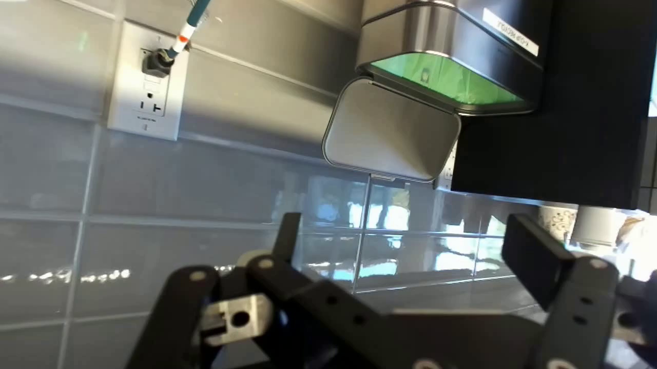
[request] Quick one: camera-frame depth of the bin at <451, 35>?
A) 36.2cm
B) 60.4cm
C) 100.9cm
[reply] A
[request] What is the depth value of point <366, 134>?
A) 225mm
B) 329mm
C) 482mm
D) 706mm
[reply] C
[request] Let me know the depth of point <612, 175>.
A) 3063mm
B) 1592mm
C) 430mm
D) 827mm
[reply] C
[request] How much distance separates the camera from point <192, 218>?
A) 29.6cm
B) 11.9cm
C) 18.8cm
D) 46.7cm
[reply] D
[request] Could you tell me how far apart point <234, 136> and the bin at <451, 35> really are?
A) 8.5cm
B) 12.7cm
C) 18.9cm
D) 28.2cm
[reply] D
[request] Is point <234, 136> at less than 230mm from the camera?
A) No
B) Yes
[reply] A
